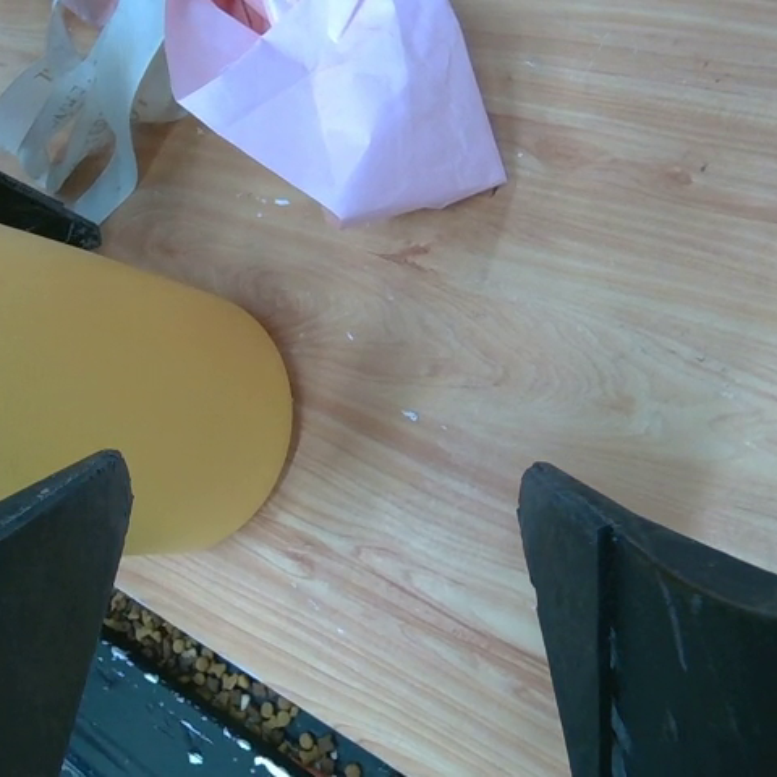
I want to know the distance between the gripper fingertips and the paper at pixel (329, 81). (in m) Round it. 0.17
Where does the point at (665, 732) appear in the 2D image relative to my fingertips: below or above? below
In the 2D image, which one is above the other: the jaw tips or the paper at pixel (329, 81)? the paper at pixel (329, 81)
